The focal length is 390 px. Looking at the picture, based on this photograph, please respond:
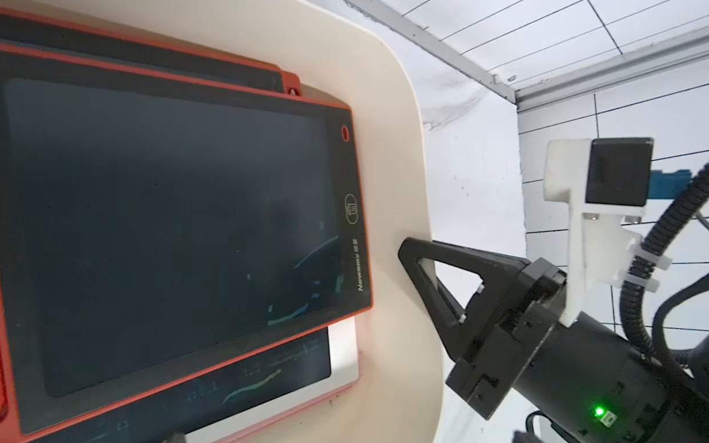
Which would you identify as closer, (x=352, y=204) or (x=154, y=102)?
(x=154, y=102)

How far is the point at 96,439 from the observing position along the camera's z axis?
0.164 m

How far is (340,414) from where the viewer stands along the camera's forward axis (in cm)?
27.2

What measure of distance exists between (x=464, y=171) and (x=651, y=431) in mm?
321

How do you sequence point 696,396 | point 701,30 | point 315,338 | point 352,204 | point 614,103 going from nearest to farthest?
point 696,396 < point 315,338 < point 352,204 < point 701,30 < point 614,103

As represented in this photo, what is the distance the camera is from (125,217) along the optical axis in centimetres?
17.4

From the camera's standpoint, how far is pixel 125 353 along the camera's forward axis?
17.3 cm

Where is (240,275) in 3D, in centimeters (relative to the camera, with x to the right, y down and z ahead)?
(-6.5, 2.9, 21.7)

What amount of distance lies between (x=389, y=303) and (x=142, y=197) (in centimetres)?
17.8

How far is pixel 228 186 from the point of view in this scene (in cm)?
21.4

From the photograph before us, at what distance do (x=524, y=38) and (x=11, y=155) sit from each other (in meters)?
0.535

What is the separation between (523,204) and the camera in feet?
1.964

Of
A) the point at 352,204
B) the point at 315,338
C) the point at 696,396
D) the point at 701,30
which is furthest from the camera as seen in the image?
the point at 701,30

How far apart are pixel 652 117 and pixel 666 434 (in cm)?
52.6

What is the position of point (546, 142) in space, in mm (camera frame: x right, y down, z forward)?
(312, -120, 656)

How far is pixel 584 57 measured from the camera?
1.840 ft

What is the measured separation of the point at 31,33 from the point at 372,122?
193 mm

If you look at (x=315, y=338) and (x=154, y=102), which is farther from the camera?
(x=315, y=338)

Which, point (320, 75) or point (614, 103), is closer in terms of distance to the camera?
point (320, 75)

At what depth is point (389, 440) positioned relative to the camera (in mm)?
246

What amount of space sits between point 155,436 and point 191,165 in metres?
0.128

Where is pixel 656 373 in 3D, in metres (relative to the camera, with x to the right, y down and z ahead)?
(0.144, 0.069, 0.192)

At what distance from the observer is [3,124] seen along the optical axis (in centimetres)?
14.3
